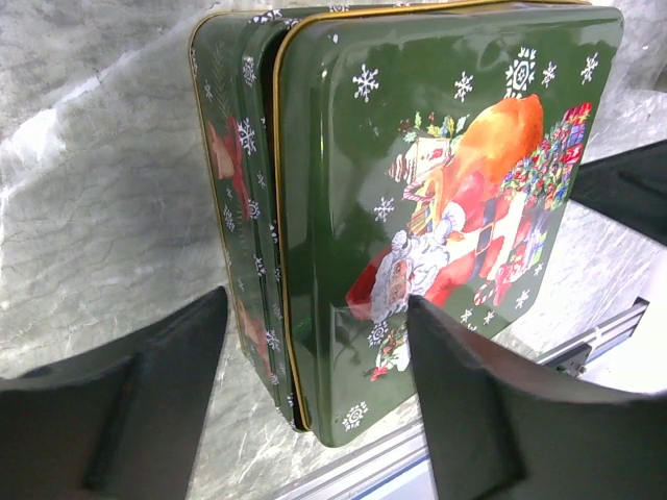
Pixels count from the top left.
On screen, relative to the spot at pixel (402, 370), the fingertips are higher.
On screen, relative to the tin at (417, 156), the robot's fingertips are lower.
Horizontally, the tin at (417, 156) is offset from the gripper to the right.
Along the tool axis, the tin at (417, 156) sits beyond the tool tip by 25 millimeters.
